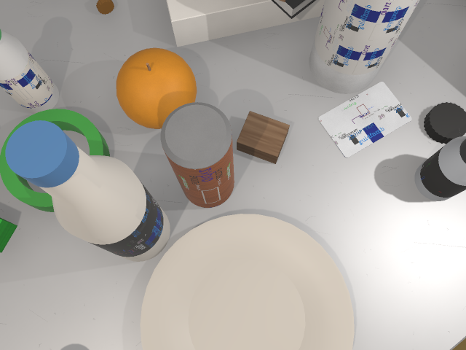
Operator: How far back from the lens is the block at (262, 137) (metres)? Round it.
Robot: Around 0.44m.
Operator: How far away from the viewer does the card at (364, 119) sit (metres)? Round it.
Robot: Around 0.46m.
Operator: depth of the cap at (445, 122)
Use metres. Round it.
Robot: Around 0.45m.
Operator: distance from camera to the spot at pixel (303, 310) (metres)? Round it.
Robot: Around 0.40m.
